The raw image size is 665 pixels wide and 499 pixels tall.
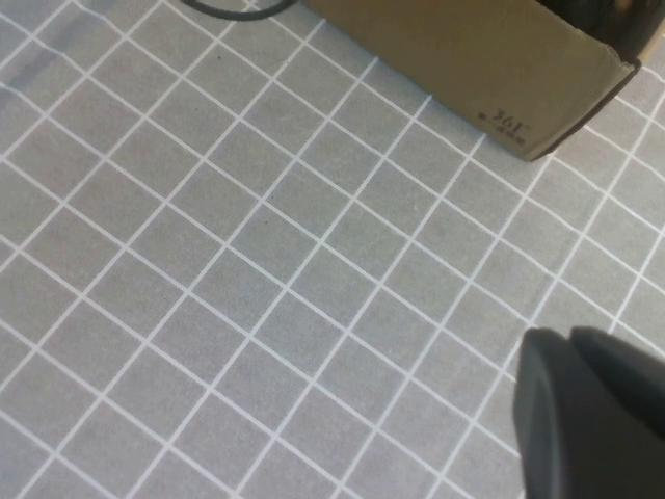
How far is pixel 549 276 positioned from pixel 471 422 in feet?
0.378

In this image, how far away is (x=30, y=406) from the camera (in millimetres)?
358

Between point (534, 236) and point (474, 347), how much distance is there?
0.303ft

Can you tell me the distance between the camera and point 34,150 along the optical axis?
15.77 inches

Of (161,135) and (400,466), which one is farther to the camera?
(161,135)

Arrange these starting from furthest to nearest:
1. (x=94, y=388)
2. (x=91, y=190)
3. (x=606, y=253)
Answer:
(x=606, y=253), (x=91, y=190), (x=94, y=388)

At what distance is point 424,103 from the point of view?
45.3 centimetres

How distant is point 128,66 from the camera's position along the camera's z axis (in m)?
0.427

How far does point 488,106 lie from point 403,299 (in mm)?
143

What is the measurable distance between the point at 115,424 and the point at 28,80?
0.230 meters

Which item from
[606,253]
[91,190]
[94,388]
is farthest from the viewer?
[606,253]

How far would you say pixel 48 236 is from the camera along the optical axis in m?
0.386

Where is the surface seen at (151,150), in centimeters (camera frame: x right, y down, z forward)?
(-11.3, -7.0, 41.2)

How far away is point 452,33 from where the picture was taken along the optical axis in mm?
389

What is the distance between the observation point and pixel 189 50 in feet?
1.434

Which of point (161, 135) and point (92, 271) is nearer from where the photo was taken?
point (92, 271)

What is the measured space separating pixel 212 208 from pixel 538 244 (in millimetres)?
223

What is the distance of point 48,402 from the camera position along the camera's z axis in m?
0.359

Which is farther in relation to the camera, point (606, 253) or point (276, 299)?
point (606, 253)

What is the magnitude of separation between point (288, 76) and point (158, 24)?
0.317ft

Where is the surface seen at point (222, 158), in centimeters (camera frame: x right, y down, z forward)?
(-6.7, -6.6, 41.8)

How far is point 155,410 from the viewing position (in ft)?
1.201

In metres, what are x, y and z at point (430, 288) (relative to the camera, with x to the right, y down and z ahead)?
(0.071, 0.021, 0.413)
